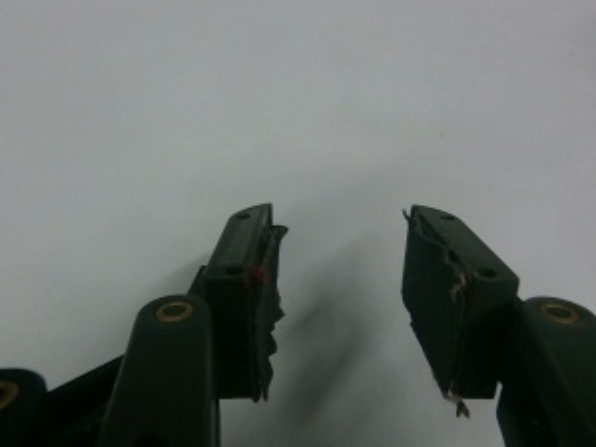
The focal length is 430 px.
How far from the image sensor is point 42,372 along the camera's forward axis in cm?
11.6

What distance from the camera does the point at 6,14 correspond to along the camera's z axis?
18.7cm

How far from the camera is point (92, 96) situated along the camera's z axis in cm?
16.4

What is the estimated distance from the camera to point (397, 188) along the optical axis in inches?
5.67

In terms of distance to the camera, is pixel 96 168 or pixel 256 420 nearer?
pixel 256 420

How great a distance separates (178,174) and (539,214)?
12.0cm

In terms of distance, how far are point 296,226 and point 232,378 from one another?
0.218ft

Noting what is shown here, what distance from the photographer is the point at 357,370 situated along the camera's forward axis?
0.381ft

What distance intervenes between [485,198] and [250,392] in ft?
0.339

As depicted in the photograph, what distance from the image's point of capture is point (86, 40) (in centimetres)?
17.9

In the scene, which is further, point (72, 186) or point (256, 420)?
point (72, 186)

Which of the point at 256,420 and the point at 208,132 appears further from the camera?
the point at 208,132

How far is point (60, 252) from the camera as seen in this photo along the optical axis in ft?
0.436

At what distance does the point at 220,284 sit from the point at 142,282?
6.4 cm

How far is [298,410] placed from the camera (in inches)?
4.38

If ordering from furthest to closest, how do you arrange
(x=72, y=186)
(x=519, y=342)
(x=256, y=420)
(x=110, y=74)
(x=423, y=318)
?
(x=110, y=74) → (x=72, y=186) → (x=256, y=420) → (x=423, y=318) → (x=519, y=342)

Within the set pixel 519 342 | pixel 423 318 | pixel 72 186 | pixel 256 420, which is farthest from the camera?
pixel 72 186

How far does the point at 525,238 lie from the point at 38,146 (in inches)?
6.58

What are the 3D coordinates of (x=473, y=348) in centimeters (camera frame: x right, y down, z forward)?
(3.1, 2.2, 7.5)

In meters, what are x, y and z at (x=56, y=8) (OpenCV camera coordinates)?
(-0.105, -0.093, 0.189)

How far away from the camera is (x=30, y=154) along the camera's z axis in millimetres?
151

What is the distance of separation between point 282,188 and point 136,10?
0.368 feet

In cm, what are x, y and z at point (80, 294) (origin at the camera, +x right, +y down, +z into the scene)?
(-6.4, 2.1, 12.7)
